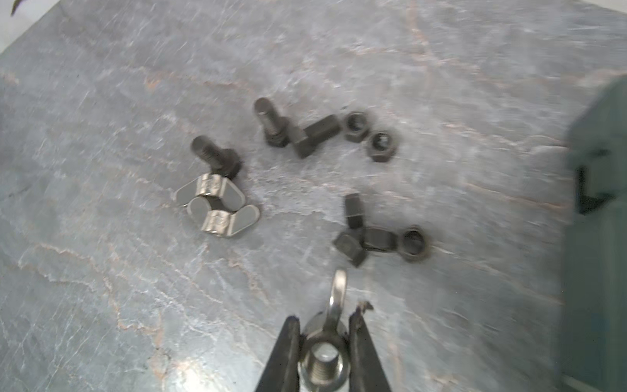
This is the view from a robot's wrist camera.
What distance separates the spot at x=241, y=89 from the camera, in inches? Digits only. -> 10.1
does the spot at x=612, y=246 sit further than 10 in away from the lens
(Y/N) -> N
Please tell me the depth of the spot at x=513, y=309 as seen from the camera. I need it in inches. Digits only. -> 6.1
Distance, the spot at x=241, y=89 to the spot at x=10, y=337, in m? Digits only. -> 0.277
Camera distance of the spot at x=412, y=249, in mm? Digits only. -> 171
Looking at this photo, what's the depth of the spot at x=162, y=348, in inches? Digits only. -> 7.8
